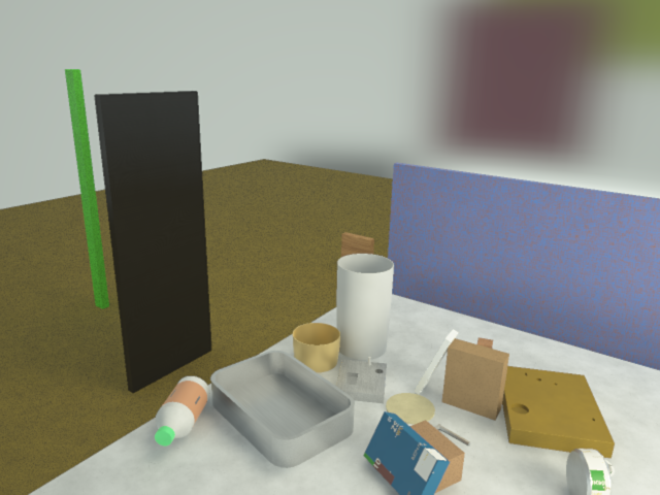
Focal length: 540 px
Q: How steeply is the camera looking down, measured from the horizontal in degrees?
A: Approximately 19°
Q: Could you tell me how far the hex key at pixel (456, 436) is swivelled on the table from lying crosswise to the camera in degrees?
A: Approximately 46°
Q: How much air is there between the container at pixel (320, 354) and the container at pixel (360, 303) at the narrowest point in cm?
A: Approximately 1cm
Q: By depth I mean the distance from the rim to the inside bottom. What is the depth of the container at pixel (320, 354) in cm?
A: Approximately 6cm
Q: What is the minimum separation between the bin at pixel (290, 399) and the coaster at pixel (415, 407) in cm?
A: Approximately 8cm
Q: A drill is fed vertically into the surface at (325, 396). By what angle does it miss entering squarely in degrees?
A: Approximately 90°
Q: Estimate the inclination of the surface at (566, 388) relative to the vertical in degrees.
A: Approximately 90°
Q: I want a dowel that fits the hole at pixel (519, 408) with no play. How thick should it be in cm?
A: Approximately 3cm
